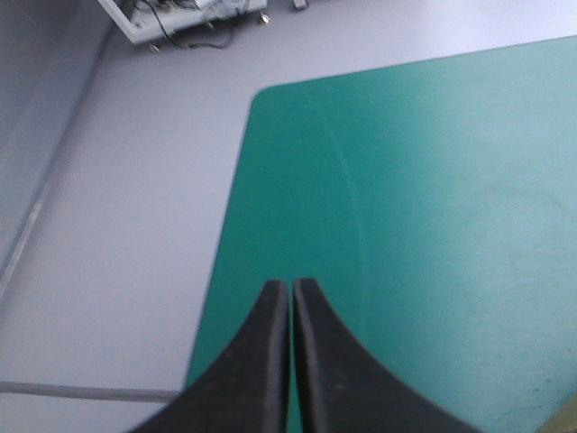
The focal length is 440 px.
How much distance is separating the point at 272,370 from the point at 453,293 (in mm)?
427

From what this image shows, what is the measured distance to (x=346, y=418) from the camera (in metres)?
0.060

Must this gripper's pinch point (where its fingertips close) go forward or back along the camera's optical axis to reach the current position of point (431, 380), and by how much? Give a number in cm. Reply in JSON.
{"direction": "forward", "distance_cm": 30.7}

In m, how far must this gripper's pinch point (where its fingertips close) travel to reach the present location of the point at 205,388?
0.051

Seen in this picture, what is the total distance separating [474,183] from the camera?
512 mm

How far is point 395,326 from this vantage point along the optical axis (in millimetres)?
462

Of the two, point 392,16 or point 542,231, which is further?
point 392,16

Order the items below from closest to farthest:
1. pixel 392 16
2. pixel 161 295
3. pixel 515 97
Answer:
1. pixel 515 97
2. pixel 161 295
3. pixel 392 16

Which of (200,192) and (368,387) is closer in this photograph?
(368,387)

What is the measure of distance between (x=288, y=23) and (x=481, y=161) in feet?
4.100

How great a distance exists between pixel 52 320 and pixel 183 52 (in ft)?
3.417

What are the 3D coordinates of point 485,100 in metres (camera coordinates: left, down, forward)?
(-0.251, -0.117, 0.562)

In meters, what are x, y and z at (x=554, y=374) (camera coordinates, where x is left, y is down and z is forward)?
(-0.239, 0.160, 0.398)

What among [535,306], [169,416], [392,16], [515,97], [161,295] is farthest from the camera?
[392,16]

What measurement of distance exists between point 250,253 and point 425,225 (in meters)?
0.215

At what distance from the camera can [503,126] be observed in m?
0.536

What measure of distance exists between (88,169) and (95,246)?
33.5cm

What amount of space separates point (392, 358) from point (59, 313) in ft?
3.476

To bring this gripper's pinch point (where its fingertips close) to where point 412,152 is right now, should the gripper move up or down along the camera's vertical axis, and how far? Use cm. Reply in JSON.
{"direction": "up", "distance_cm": 8.3}

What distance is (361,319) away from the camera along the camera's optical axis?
47.6 centimetres

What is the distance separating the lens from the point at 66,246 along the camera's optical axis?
4.404 feet

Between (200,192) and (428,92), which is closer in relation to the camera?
(428,92)

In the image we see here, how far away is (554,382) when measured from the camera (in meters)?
0.396

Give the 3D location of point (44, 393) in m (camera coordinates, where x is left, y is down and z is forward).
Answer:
(0.563, 0.468, 1.056)

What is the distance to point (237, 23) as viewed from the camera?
1706 mm

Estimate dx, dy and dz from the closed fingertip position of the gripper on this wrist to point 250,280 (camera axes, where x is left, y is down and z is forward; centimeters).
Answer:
(4.4, 7.4, 42.3)

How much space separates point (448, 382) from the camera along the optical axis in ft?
1.383
